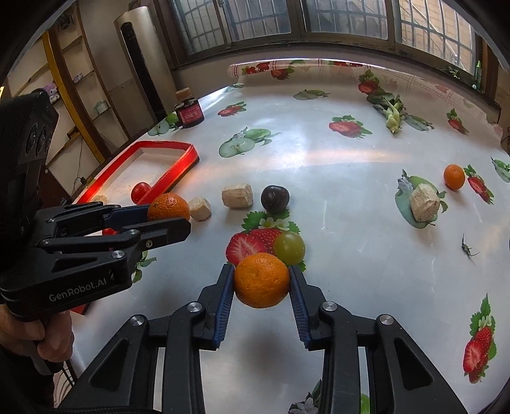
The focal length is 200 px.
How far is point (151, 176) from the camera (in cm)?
28.9
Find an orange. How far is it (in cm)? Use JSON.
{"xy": [261, 278], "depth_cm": 10.4}
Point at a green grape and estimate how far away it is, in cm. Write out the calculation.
Pixel: (289, 245)
Edges: (278, 235), (302, 260)
Apparent span = √((302 − 278)² + (260 − 235)²) = 35 px
Physical span ≈ 2.8 cm
Depth = focal length × physical span ÷ apparent span = 200 × 2.8 ÷ 35 = 16.0 cm
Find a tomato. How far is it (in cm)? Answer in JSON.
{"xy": [140, 189], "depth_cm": 23.1}
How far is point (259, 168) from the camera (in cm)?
24.8
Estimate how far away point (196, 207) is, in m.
0.200
